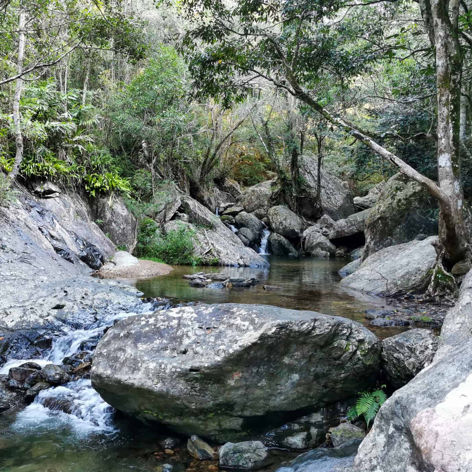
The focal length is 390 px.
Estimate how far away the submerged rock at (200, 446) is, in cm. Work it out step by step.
Edges: (188, 439), (216, 459)
Actual size ≈ 30.4 cm
Apparent size = sqrt((216 - 188)^2 + (459 - 439)^2) = 34 px
Distance = focal length * actual size / apparent size = 390 * 30.4 / 34 = 348.7 cm
